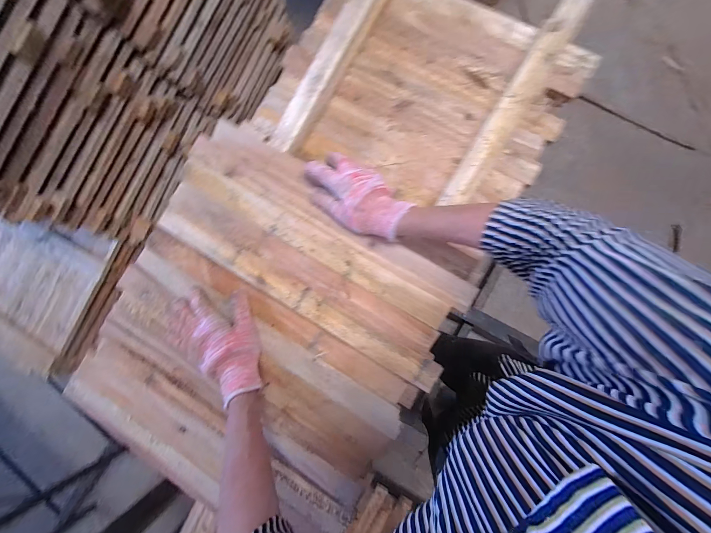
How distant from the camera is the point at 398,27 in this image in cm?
55.2

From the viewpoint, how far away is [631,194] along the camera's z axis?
1.33 meters

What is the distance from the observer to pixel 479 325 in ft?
3.85

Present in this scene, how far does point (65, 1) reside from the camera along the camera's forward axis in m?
0.61

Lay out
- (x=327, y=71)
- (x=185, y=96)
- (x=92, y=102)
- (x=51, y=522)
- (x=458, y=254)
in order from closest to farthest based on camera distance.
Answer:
(x=458, y=254) → (x=327, y=71) → (x=92, y=102) → (x=185, y=96) → (x=51, y=522)

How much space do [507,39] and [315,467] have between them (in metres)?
0.78

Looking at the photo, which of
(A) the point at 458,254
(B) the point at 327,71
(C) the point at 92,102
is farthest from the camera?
(C) the point at 92,102

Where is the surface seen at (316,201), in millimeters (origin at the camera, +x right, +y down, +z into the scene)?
(-57, -98, 449)

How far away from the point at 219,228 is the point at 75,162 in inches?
24.34

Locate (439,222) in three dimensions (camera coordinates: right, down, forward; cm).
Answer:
(11.0, -5.8, 39.4)

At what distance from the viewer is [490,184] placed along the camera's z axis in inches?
20.15

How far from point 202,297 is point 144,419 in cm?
23.8

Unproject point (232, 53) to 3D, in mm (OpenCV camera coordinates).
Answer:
(-424, -737, 1042)

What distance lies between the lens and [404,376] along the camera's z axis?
0.44m

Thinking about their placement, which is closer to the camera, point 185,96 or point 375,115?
point 375,115

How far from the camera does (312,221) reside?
1.534 feet

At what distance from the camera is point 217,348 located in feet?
1.42

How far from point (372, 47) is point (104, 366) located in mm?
736

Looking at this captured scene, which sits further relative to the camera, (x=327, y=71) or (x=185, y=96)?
(x=185, y=96)

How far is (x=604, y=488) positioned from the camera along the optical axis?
13.4 centimetres

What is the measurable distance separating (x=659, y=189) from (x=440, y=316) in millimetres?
1511

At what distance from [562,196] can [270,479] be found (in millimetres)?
1451
